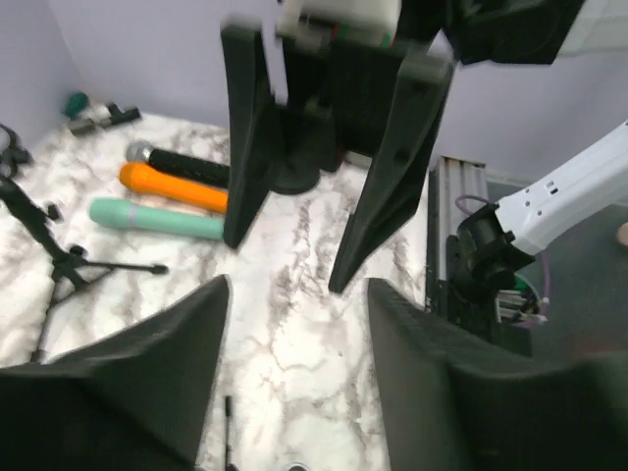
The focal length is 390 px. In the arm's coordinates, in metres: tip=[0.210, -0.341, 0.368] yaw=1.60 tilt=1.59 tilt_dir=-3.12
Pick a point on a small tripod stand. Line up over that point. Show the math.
Small tripod stand: at (33, 218)
Spot straight below the gripper: (287, 470)
Error right in the image ≈ -0.283 m
Error up in the image ≈ 0.203 m
Image right, in the arm's axes = (cos(yaw), sin(yaw)) = (cos(1.60), sin(1.60)) = (-0.029, 1.000)
Image up, in the arm's axes = (-sin(yaw), cos(yaw)) = (-1.000, -0.029)
Move = error right × image right + error up × image up = -0.283 × (-0.029, 1.000) + 0.203 × (-1.000, -0.029) = (-0.195, -0.289) m
Goal = tip + move = (0.210, -0.341) + (-0.195, -0.289) = (0.015, -0.630) m
Distance to move = √((-0.195)² + (-0.289)²) = 0.349 m
Lined up already (within 0.02 m)? 0.349 ≥ 0.02, so no
